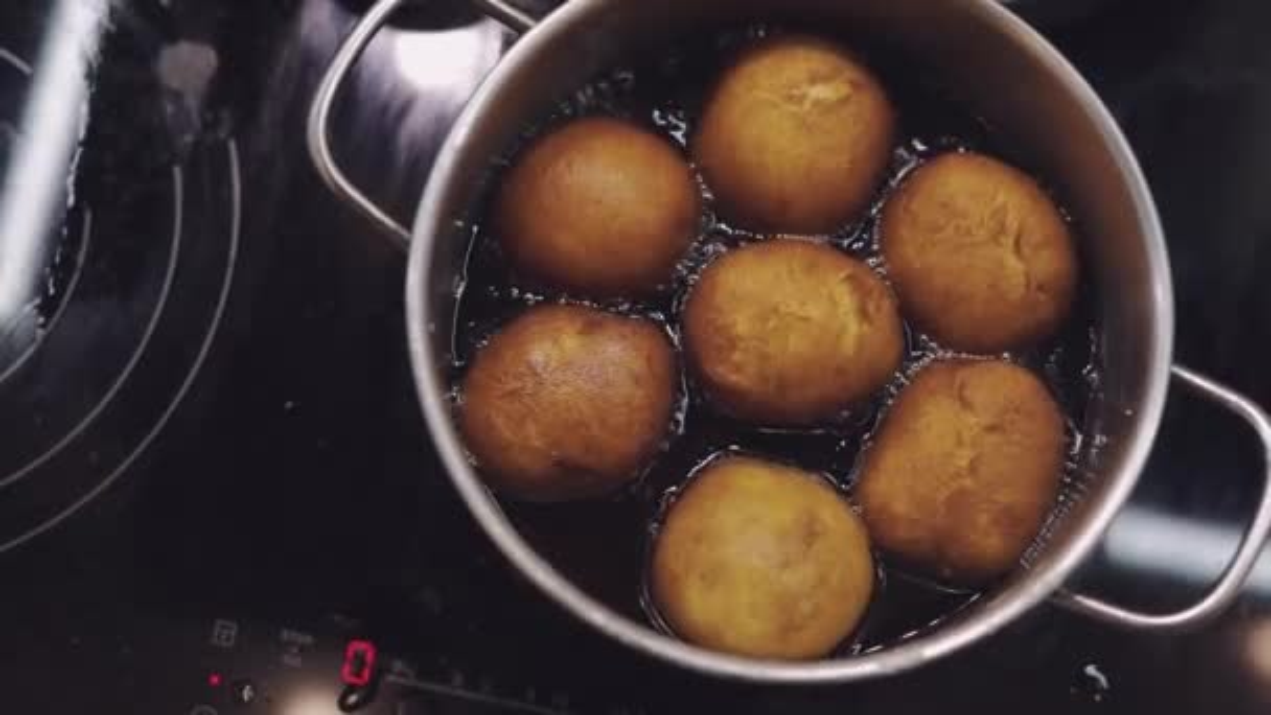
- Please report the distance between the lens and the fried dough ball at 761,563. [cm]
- Roughly 60.7 cm from the viewpoint.
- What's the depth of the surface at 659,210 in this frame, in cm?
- Roughly 63.7 cm from the viewpoint.
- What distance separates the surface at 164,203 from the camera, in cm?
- 71.9 cm.
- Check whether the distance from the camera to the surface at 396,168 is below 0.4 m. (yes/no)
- no
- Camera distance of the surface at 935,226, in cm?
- Somewhere near 63.7 cm.
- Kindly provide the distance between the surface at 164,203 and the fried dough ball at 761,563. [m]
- Straight line: 0.272 m.
